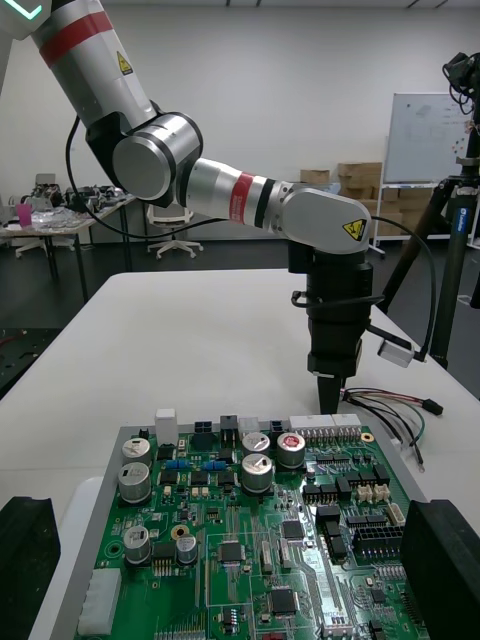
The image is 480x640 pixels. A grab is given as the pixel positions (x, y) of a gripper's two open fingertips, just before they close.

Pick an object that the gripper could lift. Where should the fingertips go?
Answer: [[100, 498], [168, 481]]

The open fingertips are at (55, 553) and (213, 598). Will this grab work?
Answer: No

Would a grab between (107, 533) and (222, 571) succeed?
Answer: Yes

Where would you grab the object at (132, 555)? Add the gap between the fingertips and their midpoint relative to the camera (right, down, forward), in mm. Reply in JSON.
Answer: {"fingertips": [[92, 528], [240, 577]], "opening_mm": 82, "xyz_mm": [-36, 115, 194]}

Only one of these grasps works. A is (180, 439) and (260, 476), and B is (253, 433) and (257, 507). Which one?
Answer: B

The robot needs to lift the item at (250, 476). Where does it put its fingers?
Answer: [[244, 427], [265, 517]]

